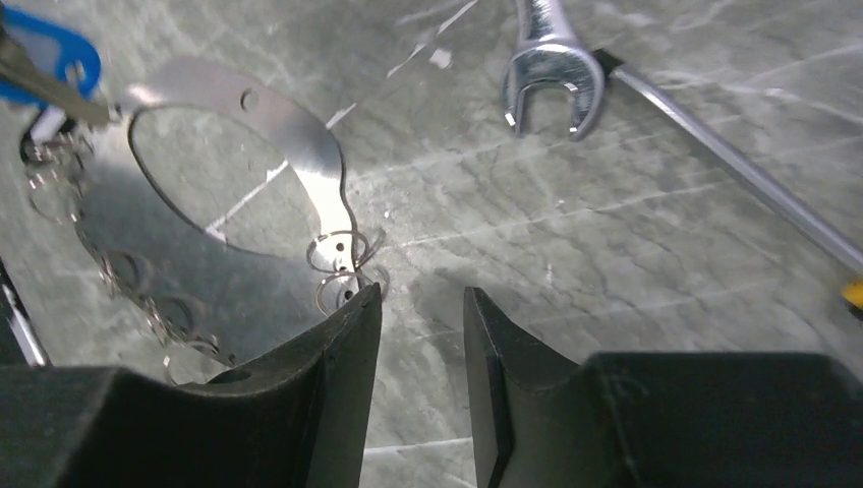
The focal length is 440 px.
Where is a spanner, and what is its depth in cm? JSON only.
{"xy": [553, 61], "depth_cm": 14.3}
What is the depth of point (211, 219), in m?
0.195
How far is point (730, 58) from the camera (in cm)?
13.3
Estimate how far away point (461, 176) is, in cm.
16.0
